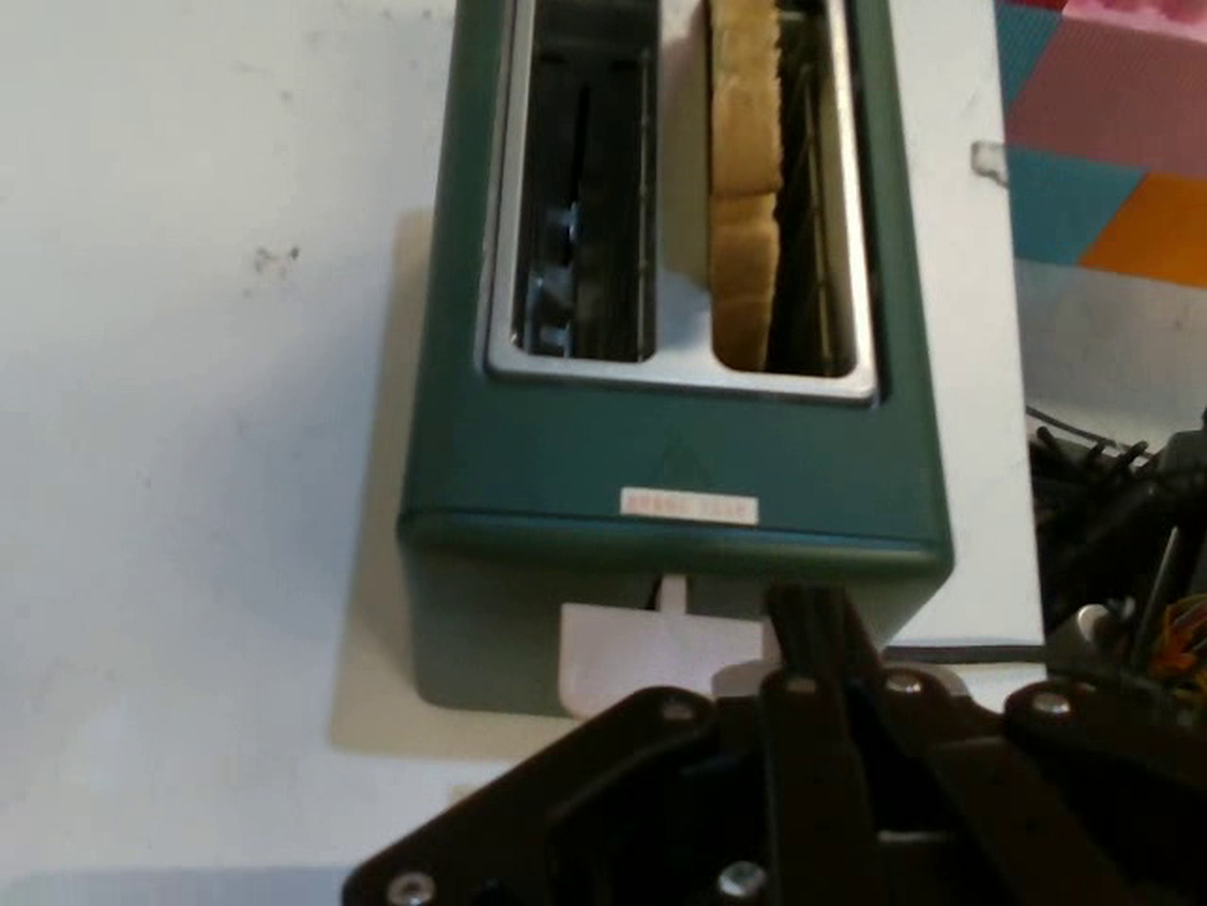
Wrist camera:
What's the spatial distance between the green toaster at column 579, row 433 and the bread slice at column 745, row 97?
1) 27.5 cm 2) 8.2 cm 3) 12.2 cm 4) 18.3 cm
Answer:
2
